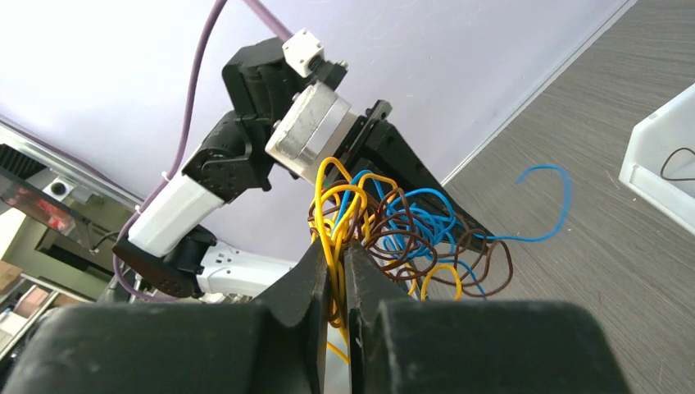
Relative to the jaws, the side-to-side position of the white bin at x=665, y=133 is 327 mm to the right.
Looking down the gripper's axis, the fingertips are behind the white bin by 195 mm.
